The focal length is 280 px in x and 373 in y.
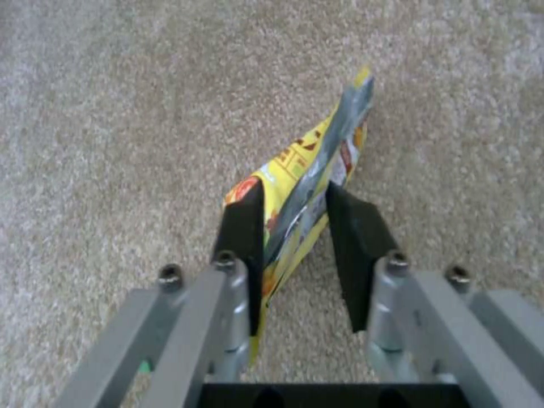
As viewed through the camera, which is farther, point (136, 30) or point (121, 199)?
point (136, 30)

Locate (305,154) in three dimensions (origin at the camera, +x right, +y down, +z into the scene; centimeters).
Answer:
(1.6, -1.8, 13.2)

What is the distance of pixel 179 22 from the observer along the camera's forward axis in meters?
0.225

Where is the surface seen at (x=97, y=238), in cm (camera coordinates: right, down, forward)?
(-12.5, 1.8, 19.5)

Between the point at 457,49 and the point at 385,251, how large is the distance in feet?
0.407

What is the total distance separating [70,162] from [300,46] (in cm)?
19.4

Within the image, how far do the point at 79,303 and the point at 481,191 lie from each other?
0.815ft

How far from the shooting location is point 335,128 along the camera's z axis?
0.127 meters

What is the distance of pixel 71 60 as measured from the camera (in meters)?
0.253

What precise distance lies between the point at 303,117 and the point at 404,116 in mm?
58

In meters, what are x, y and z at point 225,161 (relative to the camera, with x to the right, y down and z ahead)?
(-0.031, -0.021, 0.180)

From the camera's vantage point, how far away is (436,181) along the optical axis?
5.57 inches

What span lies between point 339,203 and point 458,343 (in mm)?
61

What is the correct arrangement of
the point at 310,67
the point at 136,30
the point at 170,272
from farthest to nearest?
the point at 136,30
the point at 310,67
the point at 170,272

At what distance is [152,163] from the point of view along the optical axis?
196 mm

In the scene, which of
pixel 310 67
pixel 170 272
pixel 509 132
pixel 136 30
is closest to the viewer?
pixel 170 272

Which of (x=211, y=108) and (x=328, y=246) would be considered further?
(x=211, y=108)

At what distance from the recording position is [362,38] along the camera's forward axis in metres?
0.173

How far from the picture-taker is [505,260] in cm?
12.5

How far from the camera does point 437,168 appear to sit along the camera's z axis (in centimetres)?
14.3

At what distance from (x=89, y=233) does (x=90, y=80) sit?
10.9 centimetres

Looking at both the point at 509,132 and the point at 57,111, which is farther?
the point at 57,111

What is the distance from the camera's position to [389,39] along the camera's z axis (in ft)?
0.551
